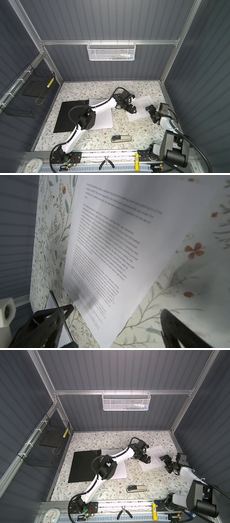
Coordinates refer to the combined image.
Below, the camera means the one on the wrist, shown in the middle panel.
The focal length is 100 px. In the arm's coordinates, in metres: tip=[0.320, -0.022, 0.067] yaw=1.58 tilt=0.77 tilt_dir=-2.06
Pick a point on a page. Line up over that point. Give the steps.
Page: at (114, 242)
Where the gripper would land: (138, 292)
Gap right in the image: about -0.040 m
Gap up in the image: about 0.067 m
Image right, in the arm's axes = (cos(yaw), sin(yaw)) = (cos(1.58), sin(1.58)) = (-0.009, 1.000)
Image up, in the arm's axes = (-sin(yaw), cos(yaw)) = (-1.000, -0.009)
Move = gap right * image right + gap up * image up = -0.040 * (-0.009, 1.000) + 0.067 * (-1.000, -0.009) = (-0.067, -0.041) m
Goal = tip + move = (0.320, -0.022) + (-0.067, -0.041) = (0.253, -0.063) m
Length of the move = sqrt((-0.067)^2 + (-0.041)^2) = 0.079 m
Lined up before moving (within 0.02 m)? 0.079 >= 0.02, so no
